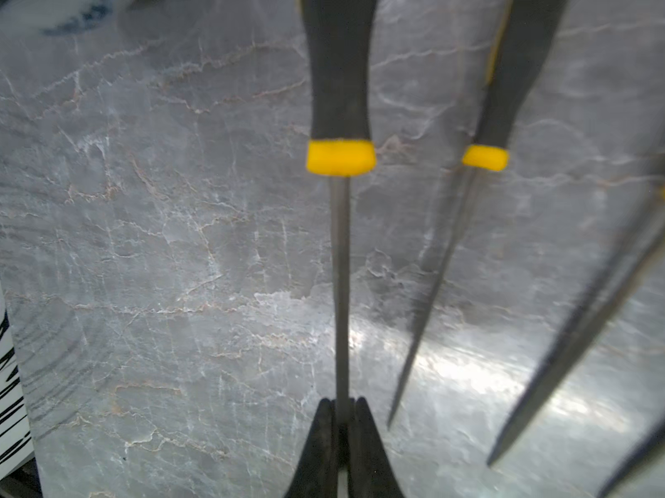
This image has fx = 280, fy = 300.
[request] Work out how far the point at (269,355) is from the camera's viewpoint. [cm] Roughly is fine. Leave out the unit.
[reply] 14
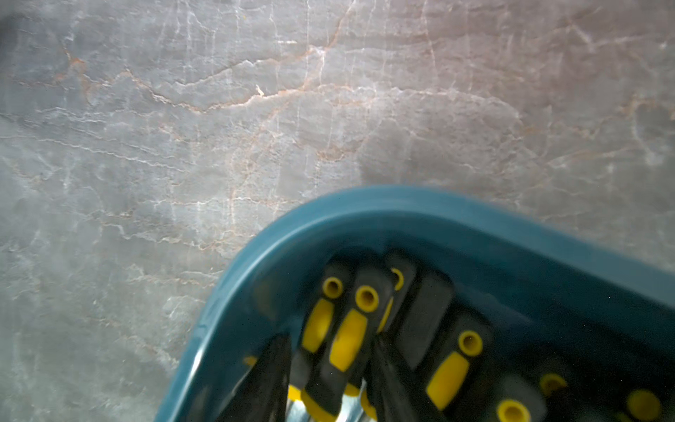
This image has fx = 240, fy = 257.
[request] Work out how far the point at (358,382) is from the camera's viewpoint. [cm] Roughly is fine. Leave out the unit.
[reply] 9
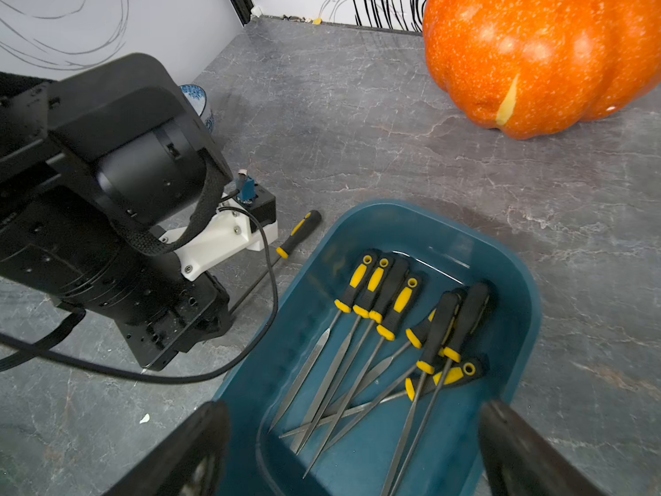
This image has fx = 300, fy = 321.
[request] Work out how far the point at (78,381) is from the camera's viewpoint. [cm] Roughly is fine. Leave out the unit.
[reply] 35
